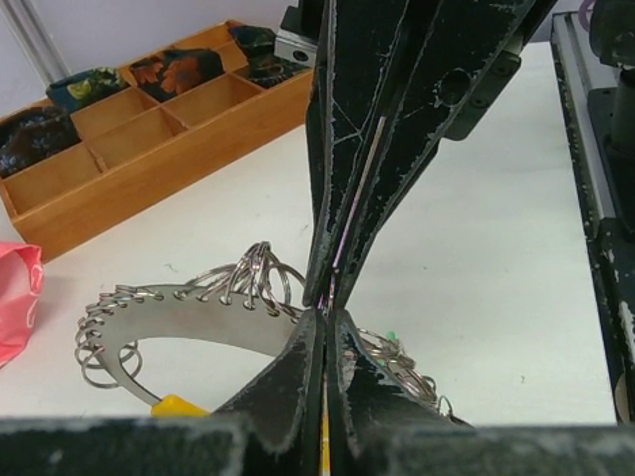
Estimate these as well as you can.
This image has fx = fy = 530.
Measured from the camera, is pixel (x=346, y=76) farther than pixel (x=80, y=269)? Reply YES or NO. NO
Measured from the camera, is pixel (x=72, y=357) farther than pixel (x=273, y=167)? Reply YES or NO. NO
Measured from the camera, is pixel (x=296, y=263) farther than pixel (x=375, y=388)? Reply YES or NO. YES
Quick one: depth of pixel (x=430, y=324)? 0.327 meters
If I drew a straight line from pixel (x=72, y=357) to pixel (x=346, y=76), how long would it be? 0.323 meters
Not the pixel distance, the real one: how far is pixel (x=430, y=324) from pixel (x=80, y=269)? 0.297 meters
